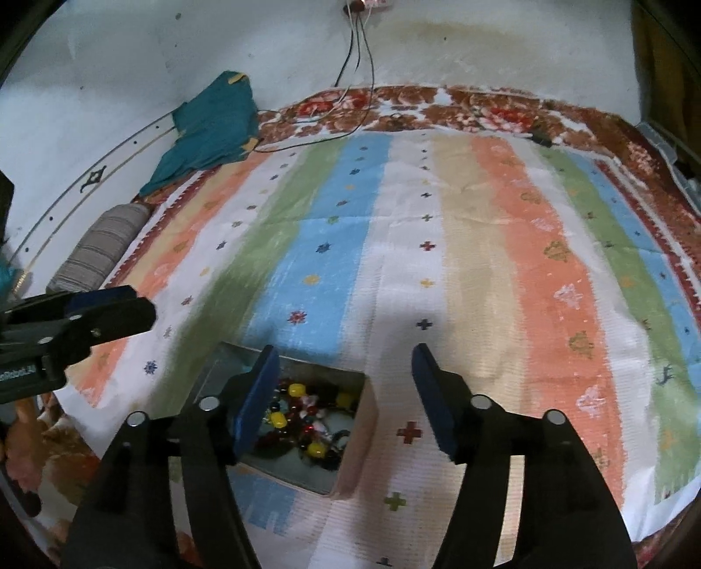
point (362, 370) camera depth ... 249 mm.
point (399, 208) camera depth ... 401 mm.
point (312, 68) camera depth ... 776 mm.
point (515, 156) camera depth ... 481 mm.
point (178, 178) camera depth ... 737 mm.
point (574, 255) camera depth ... 281 mm.
